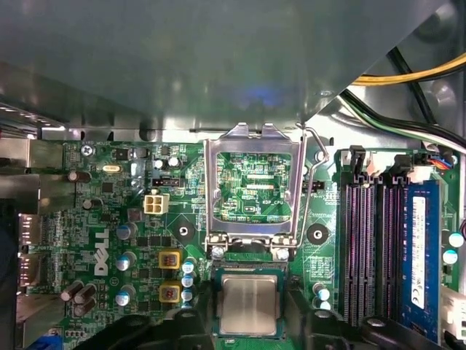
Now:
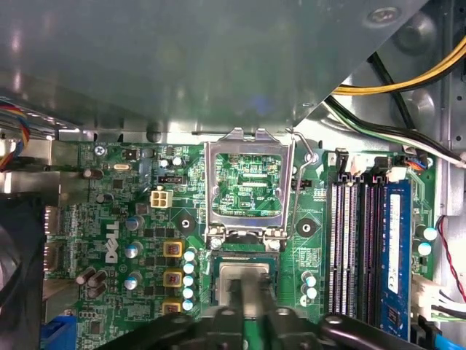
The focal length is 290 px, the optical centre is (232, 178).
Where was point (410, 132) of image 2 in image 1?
[432, 127]
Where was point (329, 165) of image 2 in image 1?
[342, 164]
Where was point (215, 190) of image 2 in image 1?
[216, 194]
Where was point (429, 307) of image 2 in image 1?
[460, 323]
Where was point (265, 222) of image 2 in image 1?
[272, 229]
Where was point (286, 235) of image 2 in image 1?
[296, 242]
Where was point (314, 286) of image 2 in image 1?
[327, 300]
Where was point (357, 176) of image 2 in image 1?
[375, 177]
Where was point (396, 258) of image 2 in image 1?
[421, 269]
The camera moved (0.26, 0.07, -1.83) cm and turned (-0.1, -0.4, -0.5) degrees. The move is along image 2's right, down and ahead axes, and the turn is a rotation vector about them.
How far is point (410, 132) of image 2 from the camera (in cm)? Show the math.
Same point in image 1: (432, 127)
Lens distortion: small
Without the rotation = (432, 127) rotated by (0.1, 0.4, 0.5) degrees = (436, 128)
Parallax in x = 436 - 410 = 26 px
Pixels from centre = 436 - 232 = 204 px
Depth = (focal length · move right - pixels from centre · move ahead) / parallax = (290 · 0.26 - 204 · (-1.83)) / 26 = (75.4 - (-373.32)) / 26 = 448.72 / 26 = 17.3 cm
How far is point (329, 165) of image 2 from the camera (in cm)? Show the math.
Same point in image 1: (342, 164)
Lens distortion: small
Without the rotation = (342, 164) rotated by (0.1, 0.4, 0.5) degrees = (344, 164)
Parallax in x = 344 - 329 = 15 px
Pixels from centre = 344 - 232 = 112 px
Depth = (focal length · move right - pixels from centre · move ahead) / parallax = (290 · 0.26 - 112 · (-1.83)) / 15 = (75.4 - (-204.96)) / 15 = 280.36 / 15 = 18.7 cm
